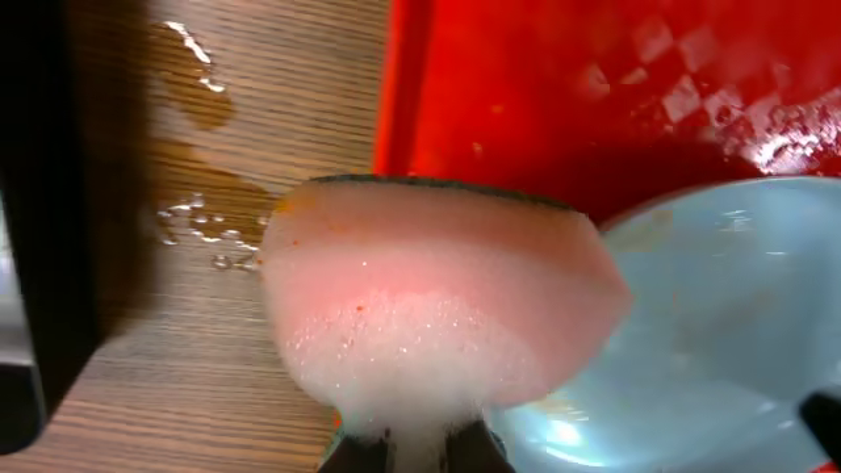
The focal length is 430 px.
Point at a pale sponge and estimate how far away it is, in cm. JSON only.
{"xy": [448, 297], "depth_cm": 6.9}
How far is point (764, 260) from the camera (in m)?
0.170
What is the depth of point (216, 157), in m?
0.154
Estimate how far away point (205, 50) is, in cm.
14.0
